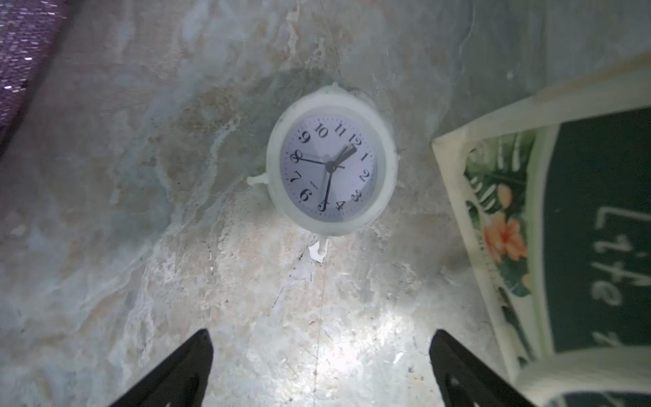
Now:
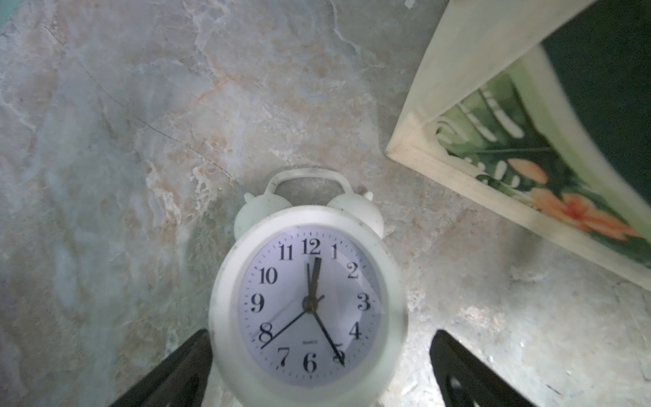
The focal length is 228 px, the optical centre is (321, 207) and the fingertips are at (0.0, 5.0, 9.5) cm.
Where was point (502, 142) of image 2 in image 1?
[504, 171]
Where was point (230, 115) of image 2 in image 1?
[365, 29]
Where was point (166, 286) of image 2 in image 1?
[254, 88]
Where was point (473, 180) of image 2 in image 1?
[463, 201]
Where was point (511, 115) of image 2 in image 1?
[521, 155]
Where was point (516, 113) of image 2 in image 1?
[524, 155]
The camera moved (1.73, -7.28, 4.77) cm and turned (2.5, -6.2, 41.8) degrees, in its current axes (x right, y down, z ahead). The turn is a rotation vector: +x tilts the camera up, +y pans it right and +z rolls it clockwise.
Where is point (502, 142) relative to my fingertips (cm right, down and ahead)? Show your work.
Match in image 1: (504, 171)
Lens distortion: small
With the camera's turn undone = (504, 171) rotated by (-2.5, 6.2, -41.8) degrees = (468, 49)
Parallax in y = 49 - 142 = -93 px
Pixels from centre = 49 - 207 = -158 px
Depth = (focal length · move down - pixels from centre · move ahead) / parallax = (228 · (-7.28) - (-158) · 4.77) / (-93) = (-1659.84 - (-753.66)) / (-93) = -906.18 / (-93) = 9.7 cm
Right of the camera ≈ 7.8 cm
Down from the camera ≈ -2.6 cm
From the fingertips = (right, down, depth) - fingertips = (7.8, -2.6, 9.7) - (0.0, 5.0, 9.5) = (7.8, -7.6, 0.2) cm
Between the fingers? no
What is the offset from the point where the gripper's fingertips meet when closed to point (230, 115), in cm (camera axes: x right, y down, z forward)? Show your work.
Match in image 1: (365, 29)
Lens distortion: small
With the camera's turn undone = (365, 29) rotated by (-2.5, 6.2, -41.8) degrees = (264, 51)
Parallax in y = 51 - 115 = -64 px
Pixels from centre = 51 - 207 = -156 px
Depth = (focal length · move down - pixels from centre · move ahead) / parallax = (228 · (-7.28) - (-156) · 4.77) / (-64) = (-1659.84 - (-744.12)) / (-64) = -915.72 / (-64) = 14.3 cm
Right of the camera ≈ -5.7 cm
Down from the camera ≈ -5.4 cm
From the fingertips = (right, down, depth) - fingertips = (-5.7, -5.4, 14.3) - (0.0, 5.0, 9.5) = (-5.7, -10.4, 4.8) cm
Between the fingers? no
